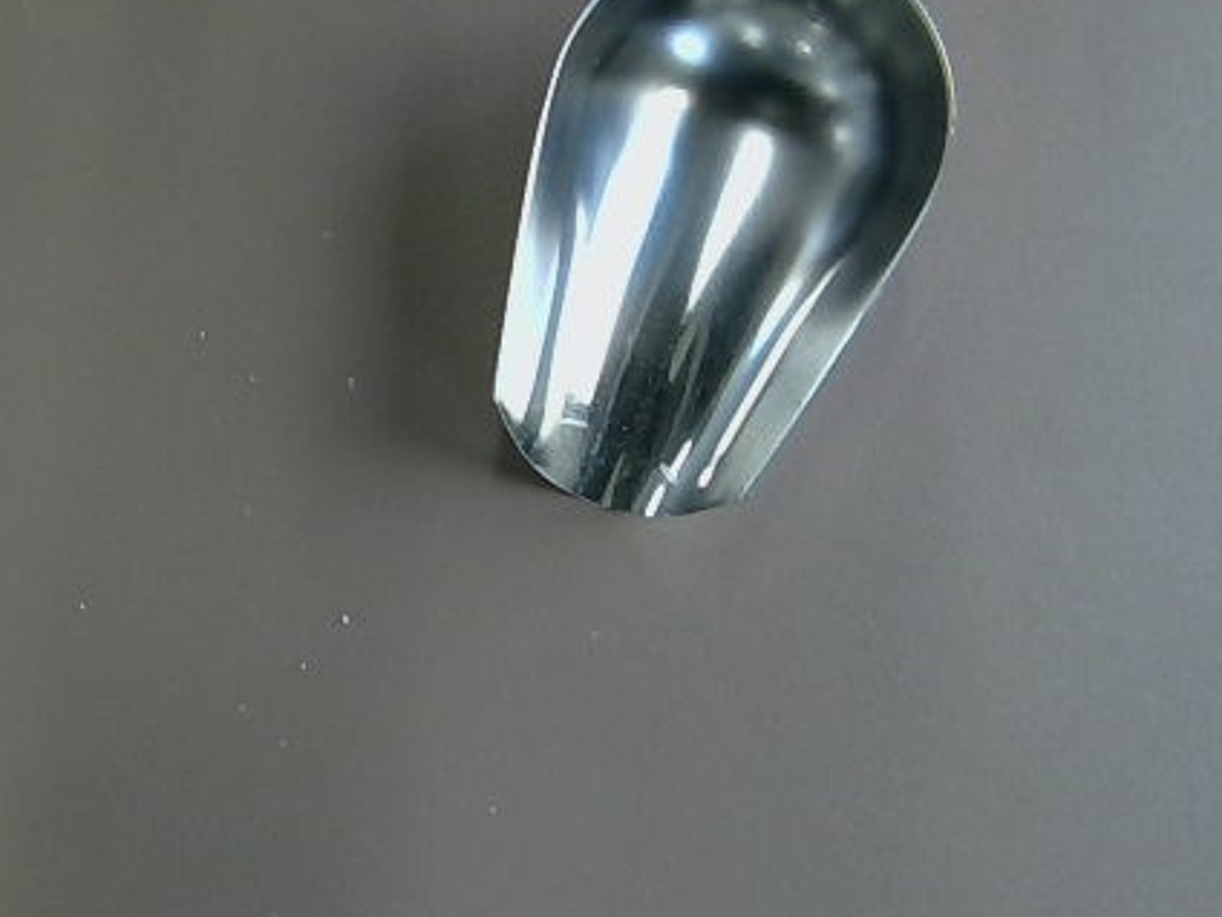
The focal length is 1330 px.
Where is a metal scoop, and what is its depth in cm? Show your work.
Position in the image: (747, 99)
Endpoints: (578, 26), (926, 201)
Size in the image = √((926 - 578)² + (201 - 26)²) = 390 px
Actual size ≈ 9.5 cm
Distance from the camera = focal length · actual size / size in the image = 1330 · 9.5 / 390 = 32.4 cm
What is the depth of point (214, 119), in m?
0.375
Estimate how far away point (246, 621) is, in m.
0.351
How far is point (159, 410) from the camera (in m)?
0.362
